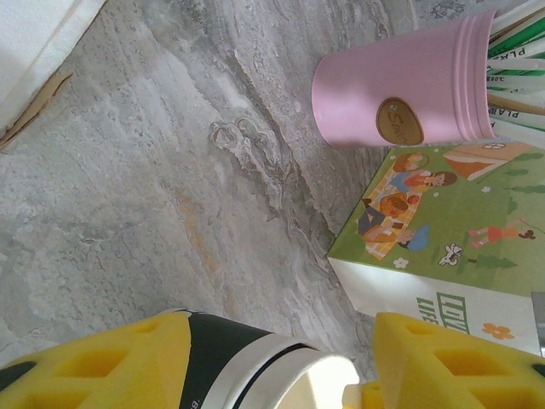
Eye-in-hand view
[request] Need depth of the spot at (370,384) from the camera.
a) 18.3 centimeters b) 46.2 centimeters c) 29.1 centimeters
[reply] a) 18.3 centimeters
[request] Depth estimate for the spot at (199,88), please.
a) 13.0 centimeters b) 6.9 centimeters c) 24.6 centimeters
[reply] c) 24.6 centimeters
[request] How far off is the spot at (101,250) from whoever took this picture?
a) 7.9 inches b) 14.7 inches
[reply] a) 7.9 inches
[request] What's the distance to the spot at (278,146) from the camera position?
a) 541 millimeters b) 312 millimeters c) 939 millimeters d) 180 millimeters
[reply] b) 312 millimeters
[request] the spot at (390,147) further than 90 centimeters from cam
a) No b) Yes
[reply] a) No
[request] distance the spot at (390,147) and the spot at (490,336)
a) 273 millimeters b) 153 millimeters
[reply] a) 273 millimeters
